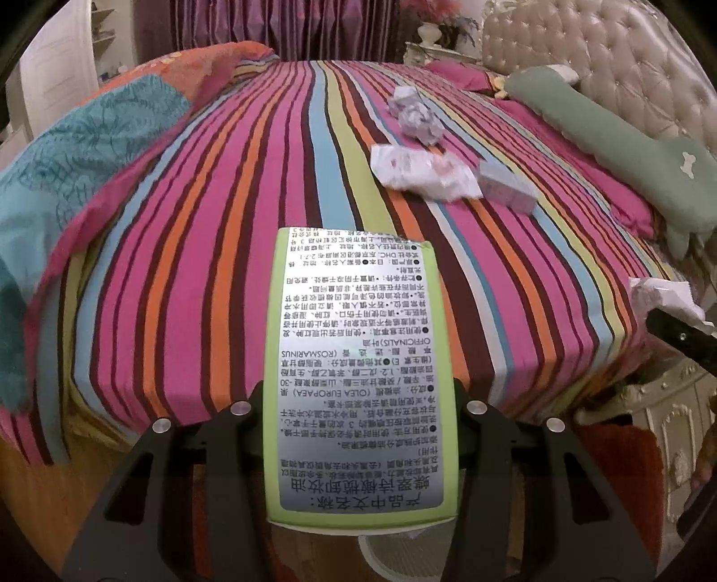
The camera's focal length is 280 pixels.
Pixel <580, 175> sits 44.4 cm from the camera.
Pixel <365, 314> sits 6.8 cm from the camera.
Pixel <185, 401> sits 16.2 cm from the camera.
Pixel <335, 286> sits 7.1 cm from the camera.
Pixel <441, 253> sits 24.0 cm from the camera.
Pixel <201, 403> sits 16.3 cm from the camera.
